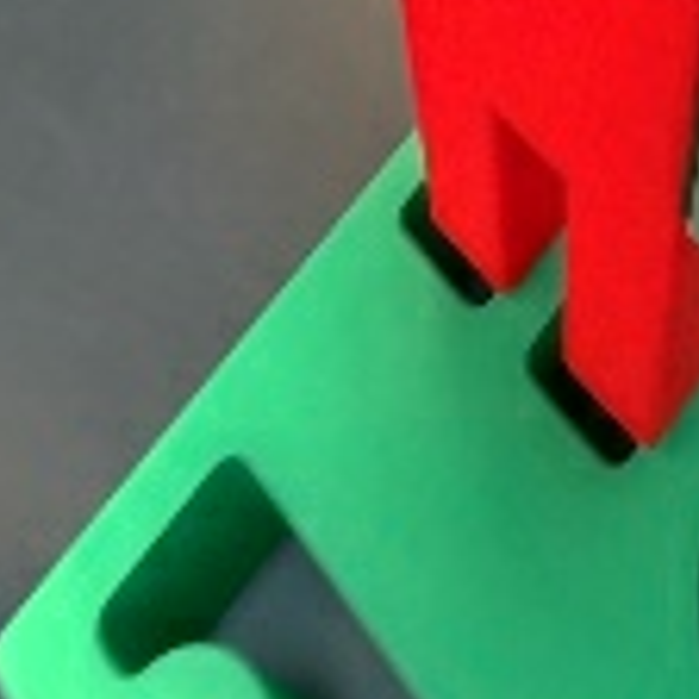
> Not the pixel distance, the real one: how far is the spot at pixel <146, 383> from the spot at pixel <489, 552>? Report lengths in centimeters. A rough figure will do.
12 cm
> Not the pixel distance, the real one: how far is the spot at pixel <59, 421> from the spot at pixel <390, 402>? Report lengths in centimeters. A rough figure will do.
11 cm
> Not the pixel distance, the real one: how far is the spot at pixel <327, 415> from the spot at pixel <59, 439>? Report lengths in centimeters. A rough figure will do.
10 cm
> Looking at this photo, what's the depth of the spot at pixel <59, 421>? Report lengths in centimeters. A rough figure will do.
28 cm
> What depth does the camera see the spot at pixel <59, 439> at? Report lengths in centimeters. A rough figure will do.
28 cm
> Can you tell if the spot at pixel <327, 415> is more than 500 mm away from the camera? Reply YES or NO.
NO
